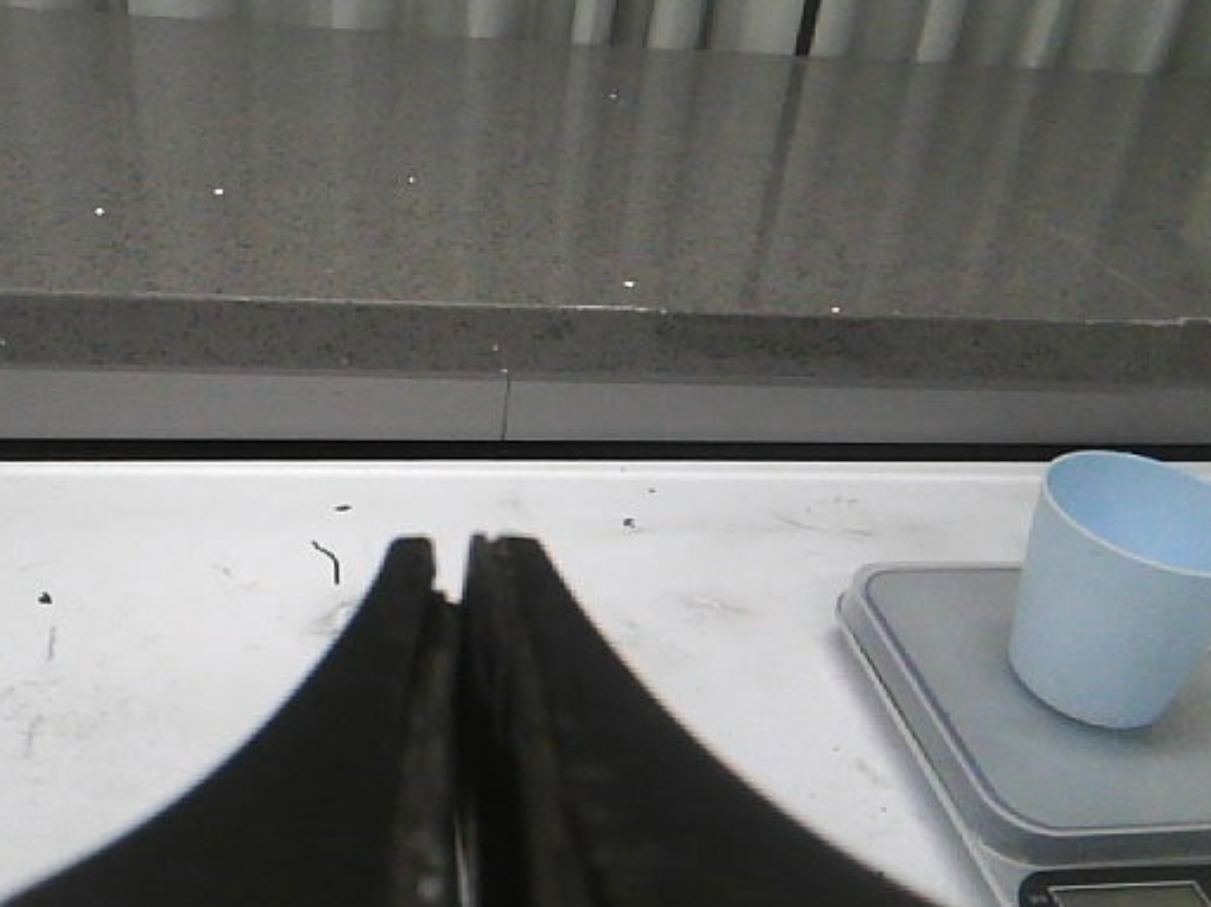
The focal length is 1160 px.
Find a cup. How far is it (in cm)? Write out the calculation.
Position in the image: (1119, 619)
Edges: (1095, 724), (1154, 461)
Size in the image = √((1154 - 1095)² + (724 - 461)²) = 270 px
Real size ≈ 10.1 cm
Distance = focal length × real size / size in the image = 1160 × 10.1 / 270 = 43.4 cm
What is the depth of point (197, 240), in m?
0.636
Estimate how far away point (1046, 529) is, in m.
0.419
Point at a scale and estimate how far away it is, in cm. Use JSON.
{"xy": [1093, 827], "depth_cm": 39.7}
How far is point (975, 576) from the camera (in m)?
0.515
